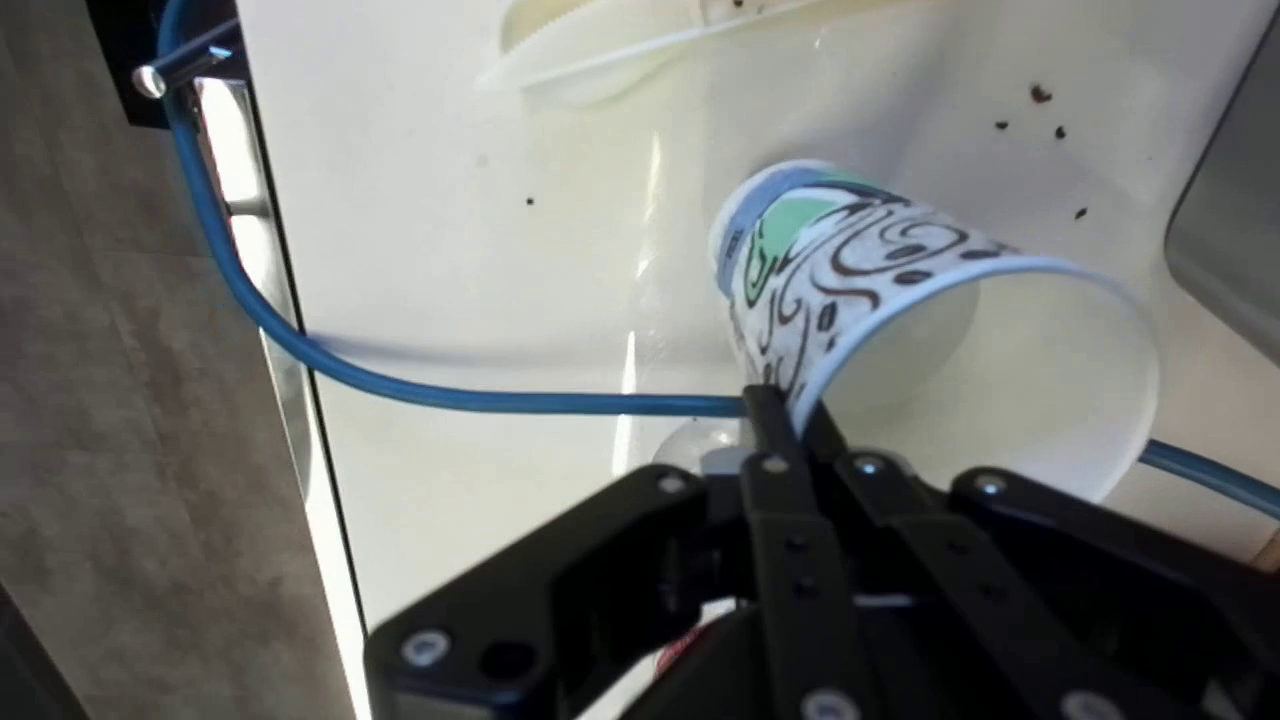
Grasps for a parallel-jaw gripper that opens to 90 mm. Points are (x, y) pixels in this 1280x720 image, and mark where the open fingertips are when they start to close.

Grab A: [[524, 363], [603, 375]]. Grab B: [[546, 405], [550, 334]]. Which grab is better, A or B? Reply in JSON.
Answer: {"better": "B", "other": "too_narrow"}

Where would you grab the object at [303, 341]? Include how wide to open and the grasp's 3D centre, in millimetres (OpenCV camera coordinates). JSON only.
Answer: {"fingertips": [[483, 315], [486, 426]], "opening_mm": 56, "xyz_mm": [-63, 4, 291]}

